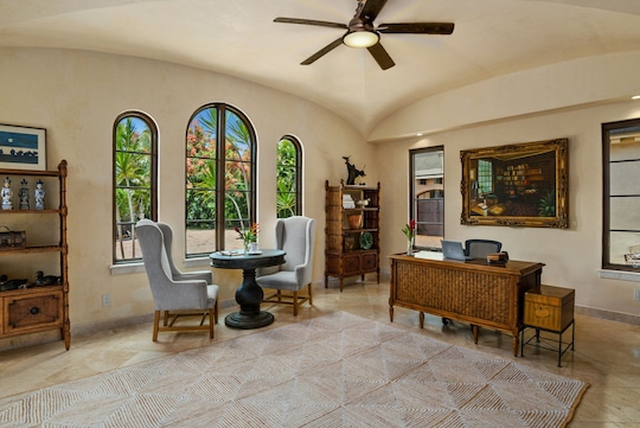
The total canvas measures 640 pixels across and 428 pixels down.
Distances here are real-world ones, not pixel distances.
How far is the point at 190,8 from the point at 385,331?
3.52 m

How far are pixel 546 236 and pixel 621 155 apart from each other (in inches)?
48.6

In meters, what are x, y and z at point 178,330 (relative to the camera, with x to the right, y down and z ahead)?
(-1.37, 1.13, 3.65)

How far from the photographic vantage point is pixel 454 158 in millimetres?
5788

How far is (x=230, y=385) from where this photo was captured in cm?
276

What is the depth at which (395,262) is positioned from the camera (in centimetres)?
412

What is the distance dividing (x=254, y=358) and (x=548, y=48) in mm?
4273

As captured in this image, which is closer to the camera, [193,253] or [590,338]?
[590,338]

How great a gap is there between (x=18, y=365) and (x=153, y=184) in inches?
84.0

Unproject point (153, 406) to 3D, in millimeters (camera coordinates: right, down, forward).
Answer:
(-1102, 1275, 2497)

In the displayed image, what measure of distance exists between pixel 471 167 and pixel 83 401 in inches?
207

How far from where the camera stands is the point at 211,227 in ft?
16.2

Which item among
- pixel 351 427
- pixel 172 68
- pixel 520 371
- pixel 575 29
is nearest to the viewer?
pixel 351 427

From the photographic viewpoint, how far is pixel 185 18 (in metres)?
3.36

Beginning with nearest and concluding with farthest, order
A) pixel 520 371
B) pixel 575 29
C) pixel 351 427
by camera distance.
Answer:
pixel 351 427 < pixel 520 371 < pixel 575 29

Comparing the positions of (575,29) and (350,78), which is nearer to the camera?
(575,29)

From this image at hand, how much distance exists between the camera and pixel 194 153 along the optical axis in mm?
4812

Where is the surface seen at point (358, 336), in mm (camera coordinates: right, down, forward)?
(395, 1245, 3782)

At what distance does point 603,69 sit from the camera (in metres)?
4.04

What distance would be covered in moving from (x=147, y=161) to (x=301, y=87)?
2278 millimetres

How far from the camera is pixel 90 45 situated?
12.4 feet

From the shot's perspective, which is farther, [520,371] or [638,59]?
[638,59]

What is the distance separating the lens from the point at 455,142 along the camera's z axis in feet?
18.9
